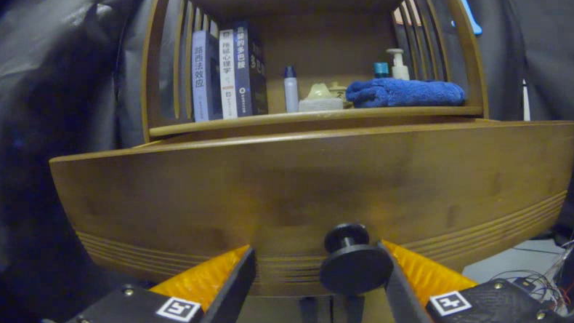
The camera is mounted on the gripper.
<question>Please report the distance between the lens and pixel (123, 78). Use centimetres. Just the number.</question>
<answer>57.0</answer>
<question>Let me know whether the pump bottle is farther from the camera than 30 cm. (Use "NOT_FOUND" if it's out of view.)</question>
<answer>yes</answer>
<question>Is there a small bottle in view?</question>
<answer>yes</answer>
<question>Find a folded blue towel and give the pixel. (Use "NOT_FOUND" if it's out of view.)</question>
<answer>(406, 92)</answer>
